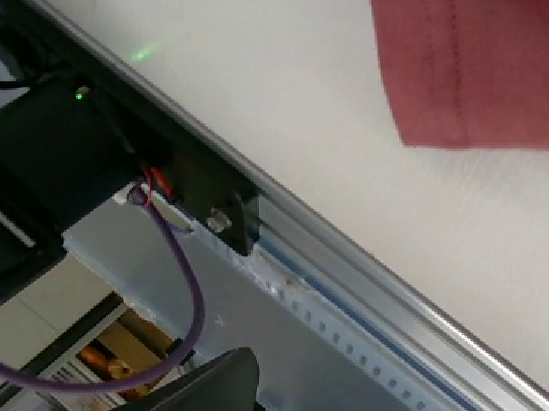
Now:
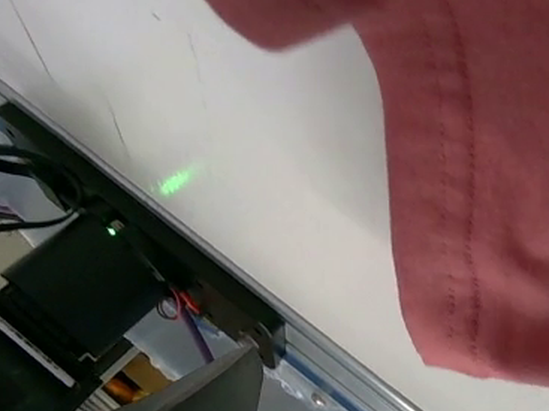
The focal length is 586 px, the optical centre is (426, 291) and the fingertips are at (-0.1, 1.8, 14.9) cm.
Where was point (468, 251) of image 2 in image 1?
out of view
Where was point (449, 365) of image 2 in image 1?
[429, 139]
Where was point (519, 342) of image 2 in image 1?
[501, 91]
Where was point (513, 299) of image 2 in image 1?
[493, 32]
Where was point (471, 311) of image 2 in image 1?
[452, 59]
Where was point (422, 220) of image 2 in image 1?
out of view
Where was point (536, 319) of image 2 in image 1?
[517, 54]
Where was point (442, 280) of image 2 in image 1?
[422, 24]
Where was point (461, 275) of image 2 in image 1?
[441, 11]
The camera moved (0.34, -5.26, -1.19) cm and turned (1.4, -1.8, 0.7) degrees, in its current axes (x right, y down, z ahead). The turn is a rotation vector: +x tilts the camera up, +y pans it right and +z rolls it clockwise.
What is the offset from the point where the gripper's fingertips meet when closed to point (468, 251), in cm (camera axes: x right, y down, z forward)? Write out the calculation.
In image 1: out of view, so can't triangulate
Depth: about 13.2 cm
Right of the camera = (x - centre x) * depth / focal length = (468 - 426) * 13.2 / 586 = 0.9 cm
Down from the camera = (y - centre y) * depth / focal length = (251 - 291) * 13.2 / 586 = -0.9 cm
Offset = (right, down, depth) - fingertips = (0.9, -0.9, 13.2) - (-0.1, 1.8, 14.9) = (1.0, -2.7, -1.7) cm
Would the fingertips close on that exact spot? no
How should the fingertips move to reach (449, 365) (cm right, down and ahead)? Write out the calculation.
In image 1: (429, 139)
Lens distortion: small
Without the rotation = (429, 139) rotated by (-1.4, 1.8, -0.7) degrees = (446, 154)
Parallax in y = 154 - 365 = -211 px
Pixels from centre = 154 - 291 = -137 px
Depth = (focal length * move down - pixels from centre * move ahead) / parallax = (586 * (-5.26) - (-137) * (-1.19)) / (-211) = (-3082.36 - 163.03) / (-211) = -3245.39 / (-211) = 15.4 cm
Right of the camera = (x - centre x) * depth / focal length = (449 - 426) * 15.4 / 586 = 0.6 cm
Down from the camera = (y - centre y) * depth / focal length = (365 - 291) * 15.4 / 586 = 1.9 cm
Offset = (right, down, depth) - fingertips = (0.6, 1.9, 15.4) - (-0.1, 1.8, 14.9) = (0.7, 0.1, 0.5) cm
Would the fingertips close on that exact spot? yes
